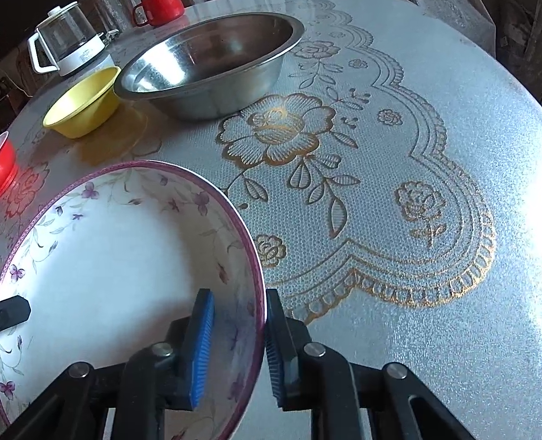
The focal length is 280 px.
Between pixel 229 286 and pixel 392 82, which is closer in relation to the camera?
pixel 229 286

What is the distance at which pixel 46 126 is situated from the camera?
22.1 centimetres

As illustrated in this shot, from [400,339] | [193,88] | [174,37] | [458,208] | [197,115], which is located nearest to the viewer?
[400,339]

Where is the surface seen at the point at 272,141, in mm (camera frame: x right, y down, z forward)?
(2, -57, 194)

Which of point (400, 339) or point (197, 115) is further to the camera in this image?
point (197, 115)

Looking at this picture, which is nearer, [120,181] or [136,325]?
[136,325]

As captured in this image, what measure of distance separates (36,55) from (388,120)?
69.8cm

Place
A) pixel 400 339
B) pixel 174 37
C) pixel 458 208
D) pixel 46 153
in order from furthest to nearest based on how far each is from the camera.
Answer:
pixel 46 153
pixel 174 37
pixel 458 208
pixel 400 339

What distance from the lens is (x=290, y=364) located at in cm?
7.2

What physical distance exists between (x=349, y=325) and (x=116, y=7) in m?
2.07

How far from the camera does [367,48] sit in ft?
0.86

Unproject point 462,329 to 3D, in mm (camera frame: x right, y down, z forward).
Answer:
(100, 54, 108)

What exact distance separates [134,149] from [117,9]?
1.86 metres

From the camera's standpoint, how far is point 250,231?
0.514 ft

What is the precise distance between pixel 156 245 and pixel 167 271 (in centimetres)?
2.0

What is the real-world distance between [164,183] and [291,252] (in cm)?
9.0

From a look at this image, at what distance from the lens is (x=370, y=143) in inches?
7.08

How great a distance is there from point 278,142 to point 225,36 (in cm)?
15.0

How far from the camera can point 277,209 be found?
0.16 m

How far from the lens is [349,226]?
149 mm

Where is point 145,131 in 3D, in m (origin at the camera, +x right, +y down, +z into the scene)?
(-0.118, -0.085, 0.233)

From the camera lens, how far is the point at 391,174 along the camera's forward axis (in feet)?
0.54

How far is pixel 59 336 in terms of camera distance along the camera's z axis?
128 mm
